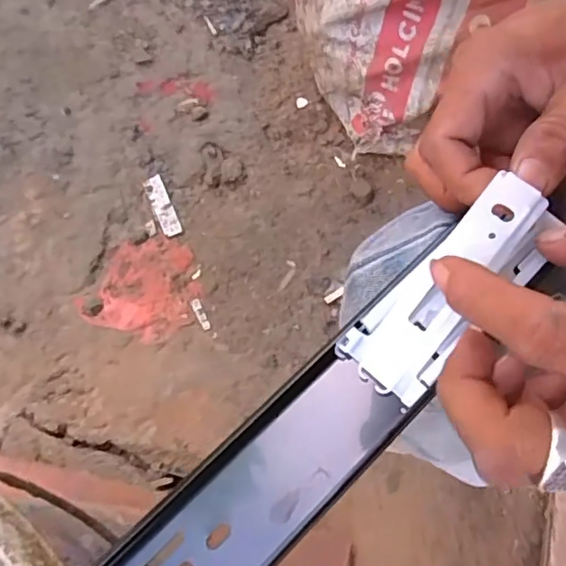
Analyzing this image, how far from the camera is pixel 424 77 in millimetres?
594

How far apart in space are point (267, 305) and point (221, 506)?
18.30 inches

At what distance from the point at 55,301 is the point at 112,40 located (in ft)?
1.240

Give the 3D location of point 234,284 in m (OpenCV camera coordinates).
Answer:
(-0.047, -0.001, 0.702)

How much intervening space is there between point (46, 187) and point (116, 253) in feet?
0.452

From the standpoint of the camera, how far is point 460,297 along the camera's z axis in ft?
0.569

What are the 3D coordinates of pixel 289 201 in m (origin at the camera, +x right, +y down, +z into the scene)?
(0.015, -0.101, 0.709)

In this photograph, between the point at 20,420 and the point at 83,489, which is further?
the point at 20,420

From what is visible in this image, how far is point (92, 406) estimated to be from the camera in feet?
2.094

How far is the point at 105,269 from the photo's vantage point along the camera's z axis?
756 mm

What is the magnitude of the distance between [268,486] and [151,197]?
603 millimetres

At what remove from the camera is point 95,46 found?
0.868 metres

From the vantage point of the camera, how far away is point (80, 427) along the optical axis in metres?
0.627

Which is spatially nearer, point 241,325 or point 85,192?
point 241,325

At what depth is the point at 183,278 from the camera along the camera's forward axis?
727mm

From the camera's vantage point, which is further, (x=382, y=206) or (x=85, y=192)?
(x=85, y=192)

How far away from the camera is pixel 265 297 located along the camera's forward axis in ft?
2.258

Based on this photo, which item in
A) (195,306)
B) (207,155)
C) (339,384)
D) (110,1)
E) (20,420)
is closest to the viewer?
(339,384)

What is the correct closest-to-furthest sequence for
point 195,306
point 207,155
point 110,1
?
point 195,306, point 207,155, point 110,1

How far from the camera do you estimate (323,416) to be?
0.740ft

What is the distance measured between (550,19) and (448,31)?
1.223ft

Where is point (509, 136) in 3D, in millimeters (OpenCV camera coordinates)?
(106, -69, 251)
